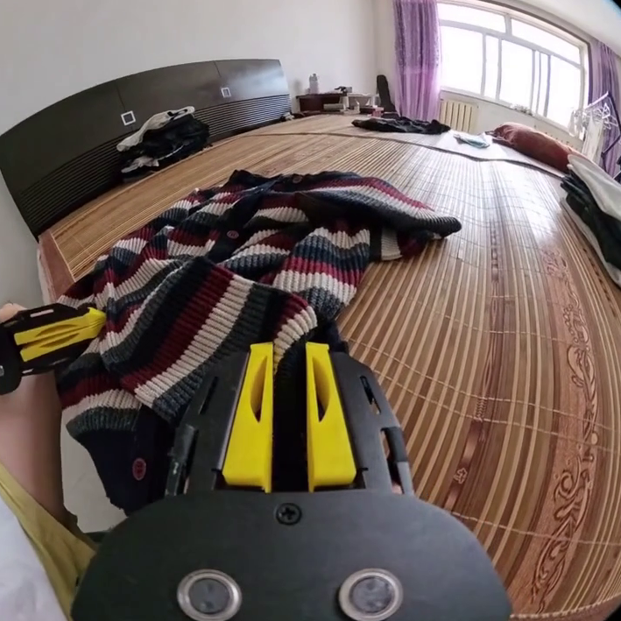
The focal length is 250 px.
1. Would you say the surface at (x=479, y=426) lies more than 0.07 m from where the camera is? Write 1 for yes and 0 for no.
1
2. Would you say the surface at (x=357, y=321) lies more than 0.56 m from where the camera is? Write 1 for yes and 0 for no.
0
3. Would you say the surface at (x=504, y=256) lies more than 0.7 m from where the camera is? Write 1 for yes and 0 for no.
0
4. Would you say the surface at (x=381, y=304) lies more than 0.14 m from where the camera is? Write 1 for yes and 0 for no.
1
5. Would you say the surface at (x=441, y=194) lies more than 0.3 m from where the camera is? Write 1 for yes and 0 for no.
1
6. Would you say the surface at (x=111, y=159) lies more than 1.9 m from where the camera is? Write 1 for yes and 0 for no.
0
